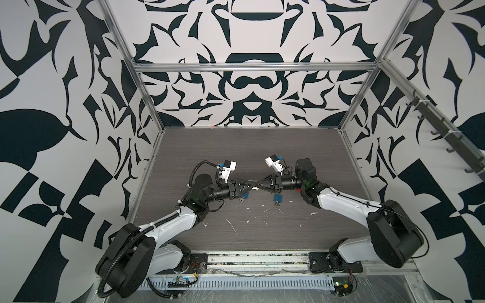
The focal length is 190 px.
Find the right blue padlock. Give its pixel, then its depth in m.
(278, 198), 0.941 m
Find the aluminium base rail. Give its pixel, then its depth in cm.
(219, 263), 76.6 cm
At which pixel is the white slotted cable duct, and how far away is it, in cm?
(234, 282), 71.9 cm
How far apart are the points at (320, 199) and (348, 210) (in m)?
0.093
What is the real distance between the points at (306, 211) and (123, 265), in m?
0.730
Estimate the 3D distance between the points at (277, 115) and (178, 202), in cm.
82.2
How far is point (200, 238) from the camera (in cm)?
81.3
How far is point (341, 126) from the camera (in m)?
1.272
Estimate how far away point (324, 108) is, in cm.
119.4
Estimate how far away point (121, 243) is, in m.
0.433
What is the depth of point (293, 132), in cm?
124.5
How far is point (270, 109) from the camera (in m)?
1.193
